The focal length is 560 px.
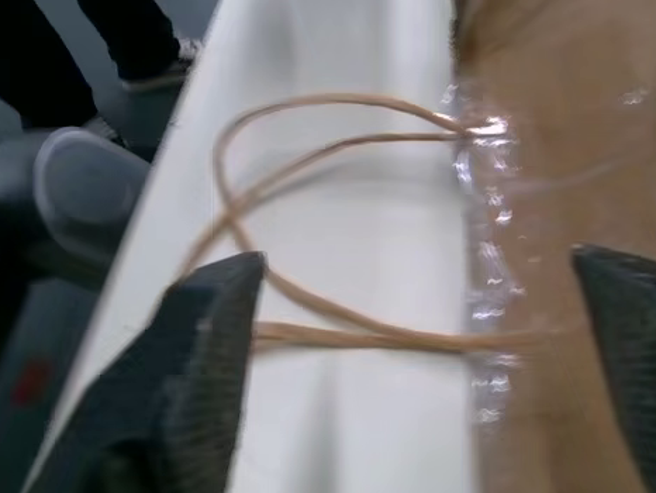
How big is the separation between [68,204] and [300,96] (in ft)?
0.70

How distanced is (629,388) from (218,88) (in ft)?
0.66

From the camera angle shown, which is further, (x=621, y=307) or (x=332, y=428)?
(x=332, y=428)

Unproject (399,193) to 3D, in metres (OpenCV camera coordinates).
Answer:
(0.026, -0.020, 0.205)

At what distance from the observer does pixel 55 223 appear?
0.37 m

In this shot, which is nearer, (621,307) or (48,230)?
(621,307)

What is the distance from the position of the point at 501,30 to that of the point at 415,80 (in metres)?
0.04

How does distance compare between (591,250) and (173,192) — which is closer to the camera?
(591,250)

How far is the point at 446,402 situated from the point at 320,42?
16.9 cm

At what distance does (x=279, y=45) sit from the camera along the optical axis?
0.826ft

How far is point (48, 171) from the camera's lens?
1.186 ft

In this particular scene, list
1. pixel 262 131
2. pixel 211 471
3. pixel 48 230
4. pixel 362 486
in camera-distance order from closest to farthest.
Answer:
pixel 211 471 < pixel 362 486 < pixel 262 131 < pixel 48 230

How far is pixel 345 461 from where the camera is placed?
16.4 centimetres

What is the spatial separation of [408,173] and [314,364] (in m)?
0.08

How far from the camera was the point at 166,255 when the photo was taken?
7.72 inches

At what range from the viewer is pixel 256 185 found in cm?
21.0

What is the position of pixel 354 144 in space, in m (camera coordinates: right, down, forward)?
(0.010, -0.041, 0.218)

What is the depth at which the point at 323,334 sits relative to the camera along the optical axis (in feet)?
0.59

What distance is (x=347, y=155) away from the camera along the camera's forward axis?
21.5cm

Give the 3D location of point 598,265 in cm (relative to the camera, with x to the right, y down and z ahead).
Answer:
(4.5, 0.3, 9.0)

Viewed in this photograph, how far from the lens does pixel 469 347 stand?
0.569 feet

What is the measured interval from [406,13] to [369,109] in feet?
0.24

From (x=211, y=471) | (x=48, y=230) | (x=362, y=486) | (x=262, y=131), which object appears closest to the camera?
(x=211, y=471)
